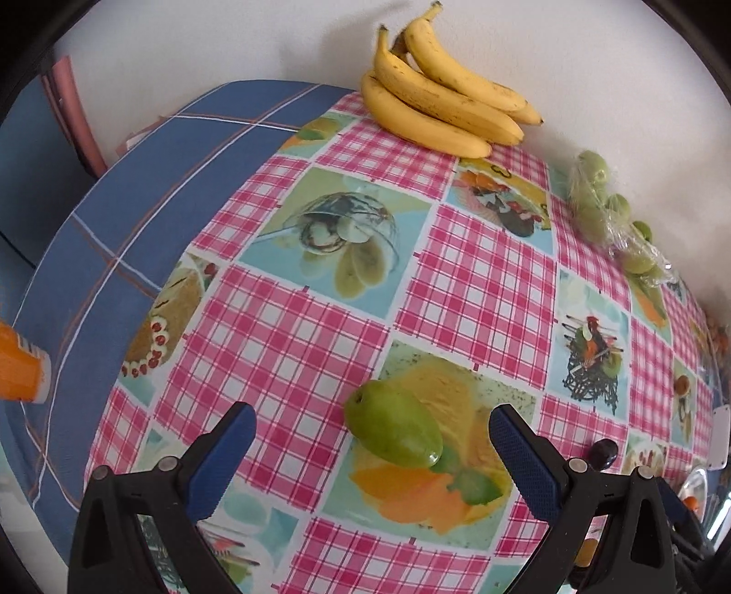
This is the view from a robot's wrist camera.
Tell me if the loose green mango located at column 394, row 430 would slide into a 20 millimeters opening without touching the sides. no
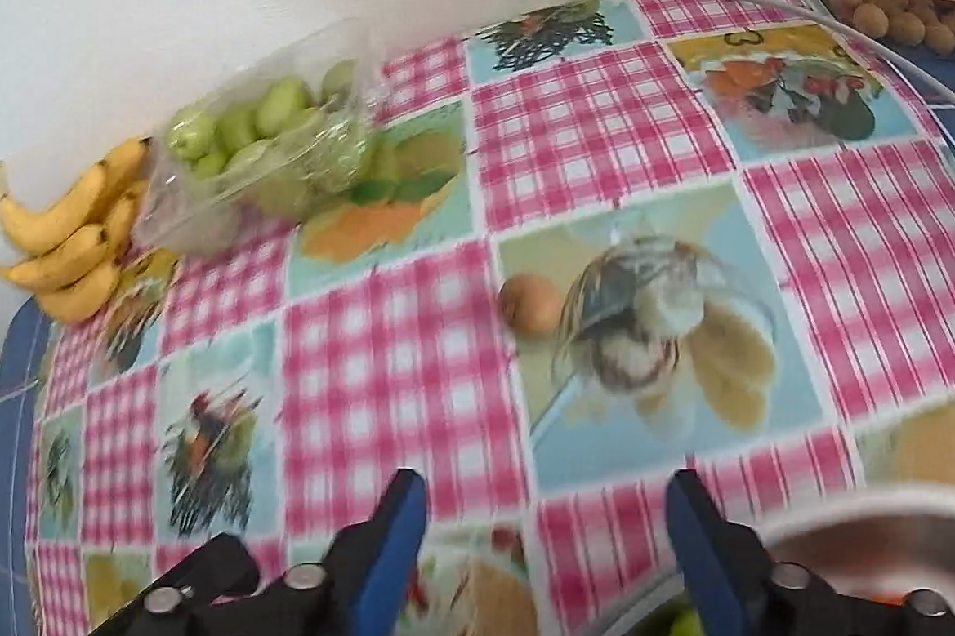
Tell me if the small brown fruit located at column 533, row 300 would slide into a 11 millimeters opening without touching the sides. no
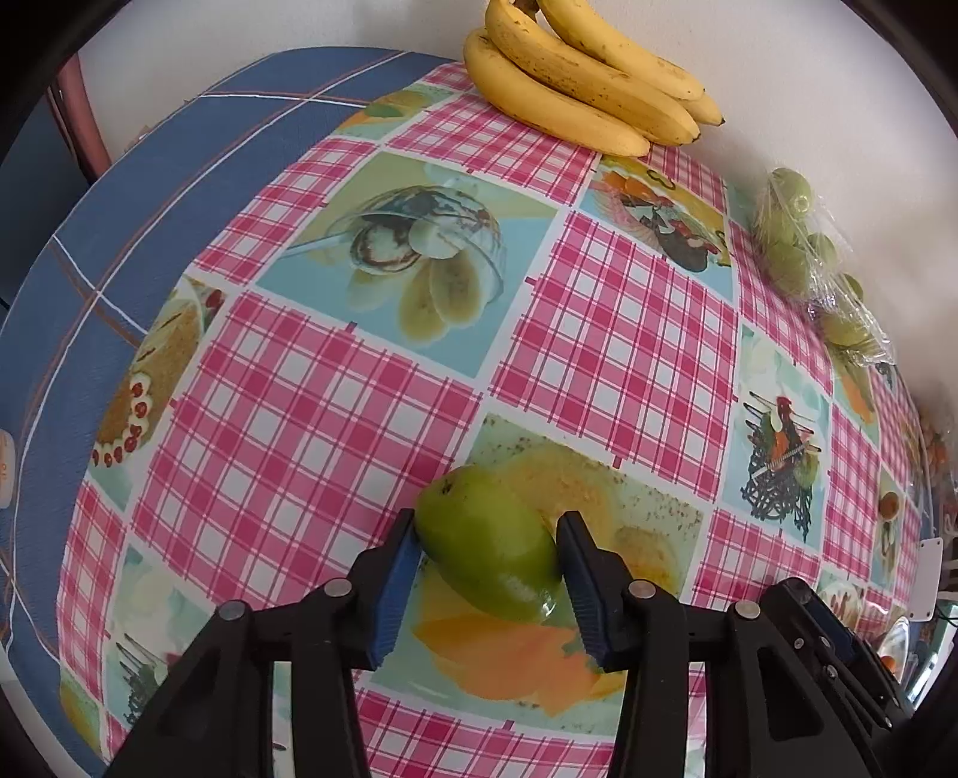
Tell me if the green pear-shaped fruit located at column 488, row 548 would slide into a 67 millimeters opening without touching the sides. yes
